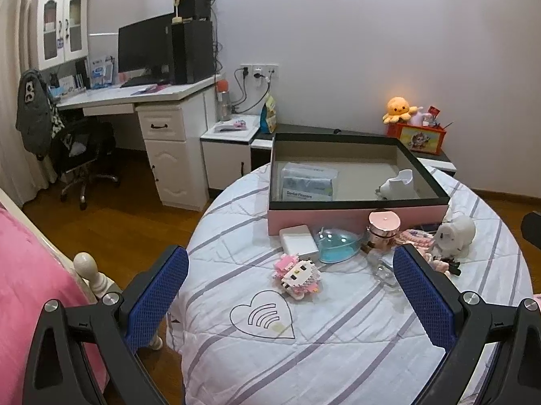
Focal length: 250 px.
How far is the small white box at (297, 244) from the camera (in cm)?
31.2
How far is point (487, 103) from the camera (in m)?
1.250
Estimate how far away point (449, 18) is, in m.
1.057
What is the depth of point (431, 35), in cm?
114.9
